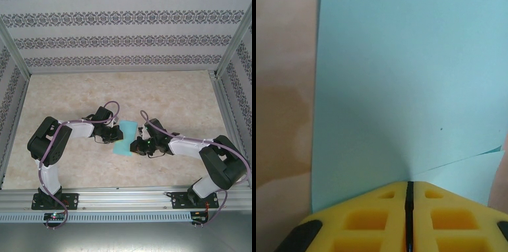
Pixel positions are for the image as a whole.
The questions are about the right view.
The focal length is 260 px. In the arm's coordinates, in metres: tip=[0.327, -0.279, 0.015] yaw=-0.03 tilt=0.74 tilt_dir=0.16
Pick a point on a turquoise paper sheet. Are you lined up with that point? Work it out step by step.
Turquoise paper sheet: at (425, 70)
Where the gripper would land, going straight down: (406, 191)
Offset right in the picture: about 0.007 m
Offset up in the picture: about 0.044 m
Picture right, in the arm's axes = (cos(yaw), sin(yaw)) = (cos(-0.03), sin(-0.03)) = (1.000, -0.030)
Picture up, in the arm's axes = (-sin(yaw), cos(yaw)) = (0.030, 1.000)
Move = offset right * picture right + offset up * picture up = 0.007 * (1.000, -0.030) + 0.044 * (0.030, 1.000) = (0.008, 0.044) m
Target = tip + move = (0.327, -0.279) + (0.008, 0.044) = (0.335, -0.235) m
Length of the move = sqrt(0.008^2 + 0.044^2) = 0.045 m
Lined up (within 0.02 m)? 0.045 >= 0.02, so no
